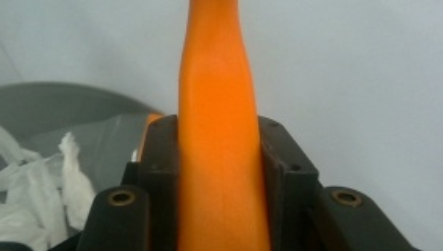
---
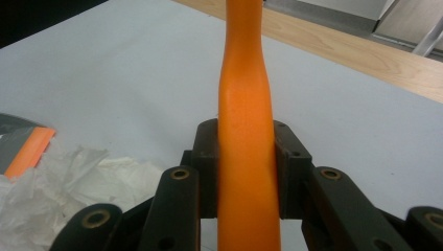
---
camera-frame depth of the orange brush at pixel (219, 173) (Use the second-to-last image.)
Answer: approximately 8.5 centimetres
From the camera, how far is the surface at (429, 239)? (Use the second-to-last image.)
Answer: approximately 16.4 centimetres
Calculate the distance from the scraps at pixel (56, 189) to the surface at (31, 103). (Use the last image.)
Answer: approximately 17.4 centimetres
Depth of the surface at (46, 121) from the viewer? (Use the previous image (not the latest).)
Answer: approximately 18.5 centimetres
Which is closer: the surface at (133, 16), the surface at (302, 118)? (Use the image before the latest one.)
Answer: the surface at (302, 118)
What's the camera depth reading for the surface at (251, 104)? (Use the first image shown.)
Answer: approximately 9.7 centimetres
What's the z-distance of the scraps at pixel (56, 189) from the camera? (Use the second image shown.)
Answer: approximately 13.7 centimetres
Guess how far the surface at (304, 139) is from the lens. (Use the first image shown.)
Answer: approximately 19.2 centimetres
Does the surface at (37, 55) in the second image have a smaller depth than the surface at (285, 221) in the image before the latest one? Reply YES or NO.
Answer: NO
